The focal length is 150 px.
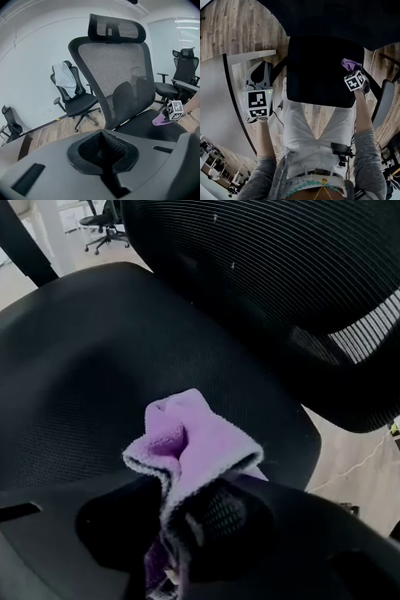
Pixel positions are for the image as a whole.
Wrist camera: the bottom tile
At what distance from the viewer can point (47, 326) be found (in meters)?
0.14

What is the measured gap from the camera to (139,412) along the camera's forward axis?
13.0cm

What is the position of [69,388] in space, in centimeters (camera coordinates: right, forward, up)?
(-12.9, 12.2, 0.9)

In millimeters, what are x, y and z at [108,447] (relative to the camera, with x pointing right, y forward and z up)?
(-75, 113, -41)

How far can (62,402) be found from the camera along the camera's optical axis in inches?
4.55

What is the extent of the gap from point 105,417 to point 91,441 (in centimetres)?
2.5

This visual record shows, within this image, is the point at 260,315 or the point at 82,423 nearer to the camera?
the point at 82,423

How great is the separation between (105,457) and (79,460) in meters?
0.03

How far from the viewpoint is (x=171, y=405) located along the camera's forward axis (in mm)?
118

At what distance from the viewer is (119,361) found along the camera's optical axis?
14.6 centimetres

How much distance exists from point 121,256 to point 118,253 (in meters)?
0.14

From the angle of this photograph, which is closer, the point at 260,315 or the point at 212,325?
the point at 260,315

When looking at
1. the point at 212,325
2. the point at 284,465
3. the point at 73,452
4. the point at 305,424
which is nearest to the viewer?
the point at 73,452

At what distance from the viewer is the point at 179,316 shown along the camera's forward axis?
0.20 meters

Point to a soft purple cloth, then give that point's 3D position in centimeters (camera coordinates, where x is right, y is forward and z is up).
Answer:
[185,437], at (-0.9, 10.3, -2.6)

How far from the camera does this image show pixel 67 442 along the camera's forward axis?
0.11 m

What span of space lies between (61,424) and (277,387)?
231mm

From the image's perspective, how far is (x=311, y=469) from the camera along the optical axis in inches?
5.38
